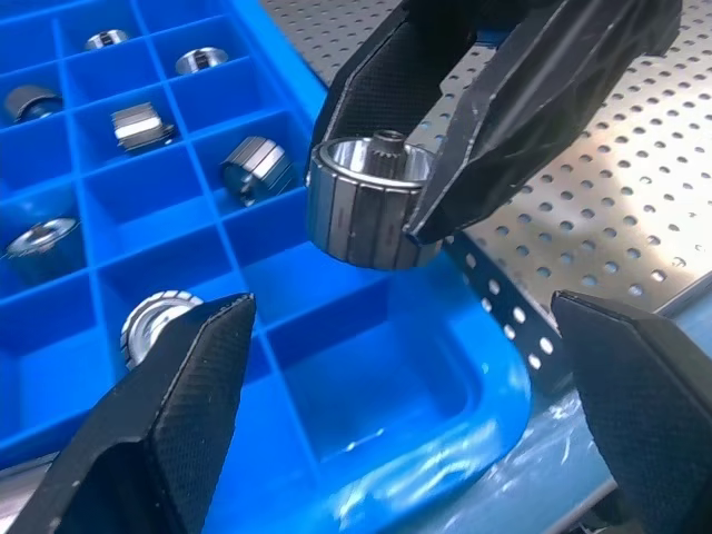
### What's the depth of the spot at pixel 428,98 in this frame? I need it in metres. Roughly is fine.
0.14 m

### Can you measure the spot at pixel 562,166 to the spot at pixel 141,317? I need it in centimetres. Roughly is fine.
24 cm

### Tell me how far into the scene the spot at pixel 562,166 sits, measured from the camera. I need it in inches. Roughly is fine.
10 in

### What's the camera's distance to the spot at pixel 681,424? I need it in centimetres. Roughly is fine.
6 cm

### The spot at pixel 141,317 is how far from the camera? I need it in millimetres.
169 mm

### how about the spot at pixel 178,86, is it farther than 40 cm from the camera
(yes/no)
no

